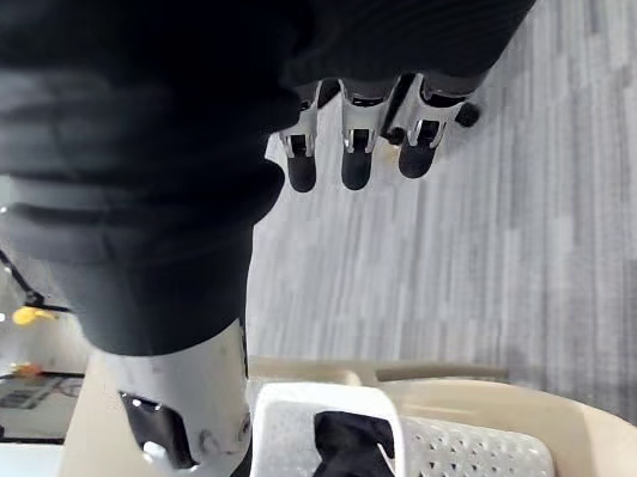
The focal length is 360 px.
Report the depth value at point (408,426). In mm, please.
268
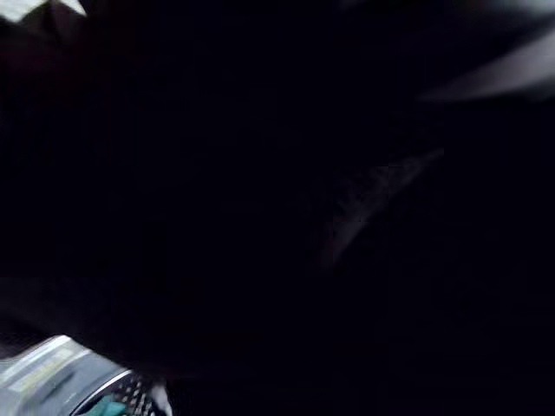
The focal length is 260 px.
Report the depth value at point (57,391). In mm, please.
373
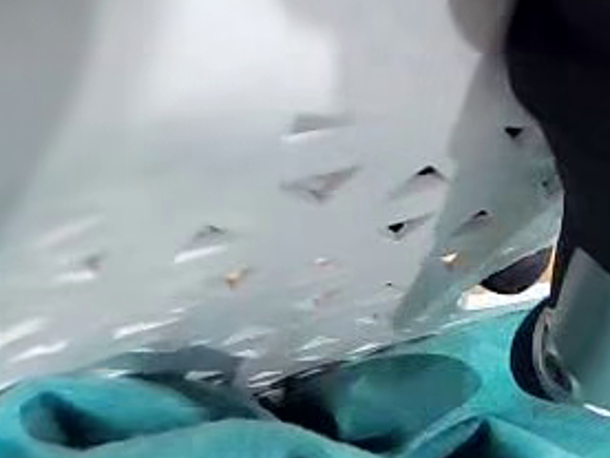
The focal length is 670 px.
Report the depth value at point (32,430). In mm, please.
98
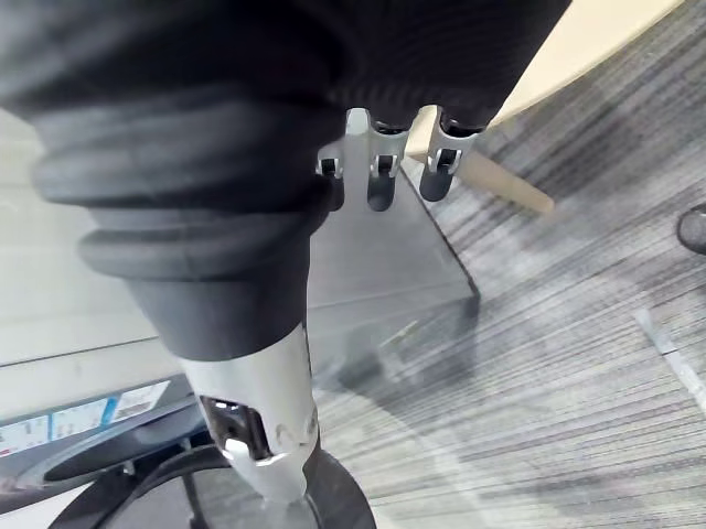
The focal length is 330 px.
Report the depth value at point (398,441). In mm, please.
758
